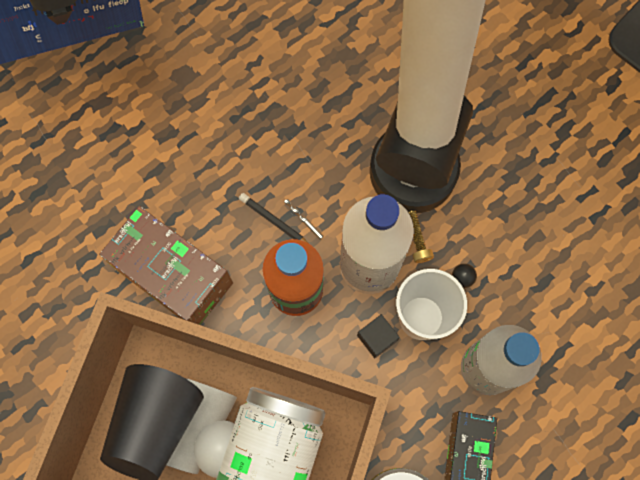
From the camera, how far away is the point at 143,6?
101.6cm

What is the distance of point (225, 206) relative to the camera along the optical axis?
0.948m

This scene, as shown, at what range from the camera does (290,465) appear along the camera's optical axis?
0.718 metres

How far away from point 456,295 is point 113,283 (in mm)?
386

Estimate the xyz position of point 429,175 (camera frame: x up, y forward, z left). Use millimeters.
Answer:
(66, 830, -112)

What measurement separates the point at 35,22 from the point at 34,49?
0.127ft

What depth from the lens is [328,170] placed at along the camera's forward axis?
0.959 m

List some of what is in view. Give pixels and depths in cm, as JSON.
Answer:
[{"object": "pencil", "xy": [271, 217], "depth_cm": 93.5}]

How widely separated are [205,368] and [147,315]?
0.130m

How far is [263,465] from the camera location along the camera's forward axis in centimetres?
71.2

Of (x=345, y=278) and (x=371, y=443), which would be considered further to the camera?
(x=345, y=278)

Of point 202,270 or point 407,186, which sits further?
point 407,186

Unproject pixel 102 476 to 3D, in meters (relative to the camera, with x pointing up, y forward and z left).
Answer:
(-0.253, 0.867, 0.232)

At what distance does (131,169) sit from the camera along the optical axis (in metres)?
0.960

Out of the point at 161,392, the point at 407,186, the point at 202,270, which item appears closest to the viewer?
the point at 161,392

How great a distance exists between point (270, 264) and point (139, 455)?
219mm

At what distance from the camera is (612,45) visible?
992 mm

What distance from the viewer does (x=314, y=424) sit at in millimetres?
738
